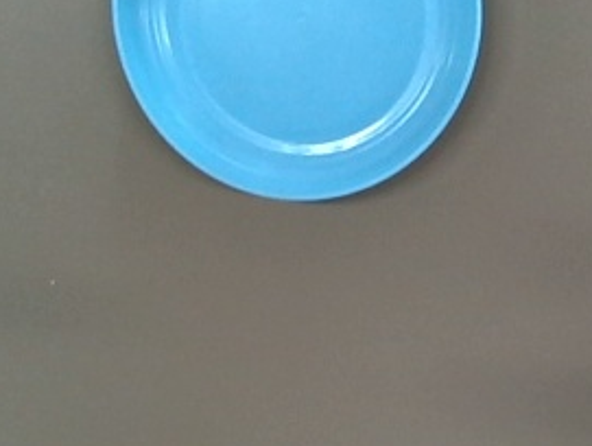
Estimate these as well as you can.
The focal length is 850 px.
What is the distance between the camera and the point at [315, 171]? 19.3 in
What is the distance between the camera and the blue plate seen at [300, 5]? 18.8 in
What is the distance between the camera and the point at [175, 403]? 21.6 in
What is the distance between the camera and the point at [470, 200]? 19.3 in
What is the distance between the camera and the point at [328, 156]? 19.2 in
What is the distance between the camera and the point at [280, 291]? 20.5 in
